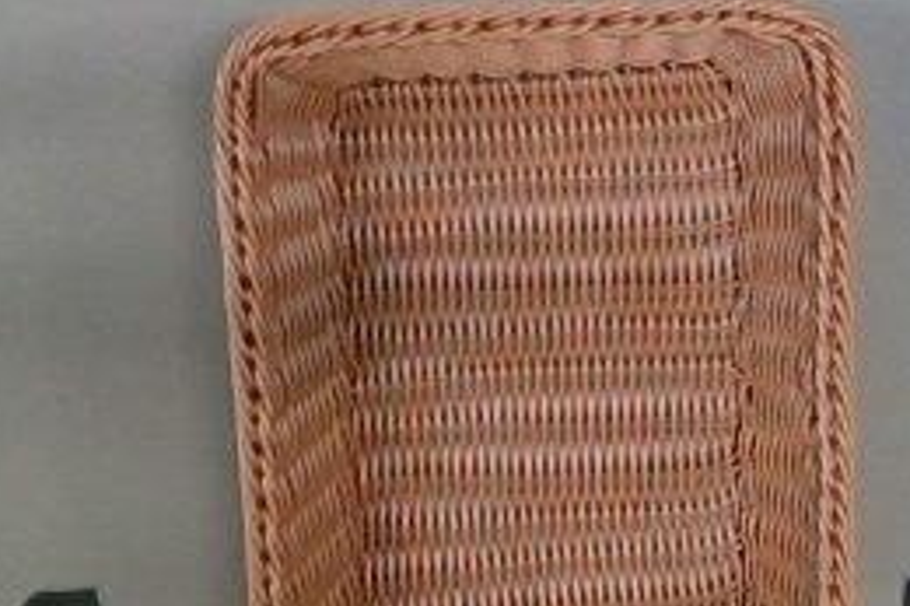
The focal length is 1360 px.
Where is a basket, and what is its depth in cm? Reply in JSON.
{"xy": [537, 239], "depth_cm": 57.7}
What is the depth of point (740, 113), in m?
0.569
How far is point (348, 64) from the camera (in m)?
0.543
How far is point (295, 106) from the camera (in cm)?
54.4
